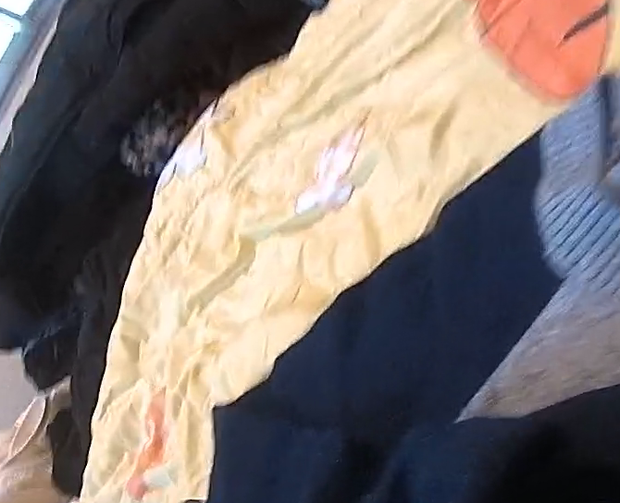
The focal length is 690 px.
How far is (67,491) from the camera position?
668 mm

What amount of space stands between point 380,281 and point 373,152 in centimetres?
9.0

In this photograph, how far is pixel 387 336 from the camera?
27.5 cm

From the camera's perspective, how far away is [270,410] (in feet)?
1.052

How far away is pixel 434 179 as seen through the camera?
304 mm

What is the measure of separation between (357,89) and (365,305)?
6.93 inches

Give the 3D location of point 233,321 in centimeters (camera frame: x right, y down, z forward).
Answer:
(-4.9, 4.3, 43.4)

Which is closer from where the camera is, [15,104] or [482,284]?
[482,284]

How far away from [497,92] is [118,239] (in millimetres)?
481

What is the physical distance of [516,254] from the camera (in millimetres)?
232

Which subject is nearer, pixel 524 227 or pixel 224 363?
pixel 524 227

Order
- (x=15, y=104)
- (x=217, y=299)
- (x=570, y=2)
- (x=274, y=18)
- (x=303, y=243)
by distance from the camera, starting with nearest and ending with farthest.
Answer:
(x=570, y=2) < (x=303, y=243) < (x=217, y=299) < (x=274, y=18) < (x=15, y=104)

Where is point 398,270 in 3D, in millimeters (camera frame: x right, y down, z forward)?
(37, 8, 291)

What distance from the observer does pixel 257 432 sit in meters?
0.303

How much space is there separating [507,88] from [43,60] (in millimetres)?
703

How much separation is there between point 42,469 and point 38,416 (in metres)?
0.060

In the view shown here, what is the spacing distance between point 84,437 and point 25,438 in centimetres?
12.6

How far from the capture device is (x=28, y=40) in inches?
81.25

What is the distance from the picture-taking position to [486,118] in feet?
0.945

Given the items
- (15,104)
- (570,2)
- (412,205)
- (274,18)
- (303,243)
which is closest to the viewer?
(570,2)

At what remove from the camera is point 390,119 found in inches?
14.31

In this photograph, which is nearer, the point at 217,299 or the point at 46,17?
the point at 217,299

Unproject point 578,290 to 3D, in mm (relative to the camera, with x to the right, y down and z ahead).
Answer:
(82, 11, 201)
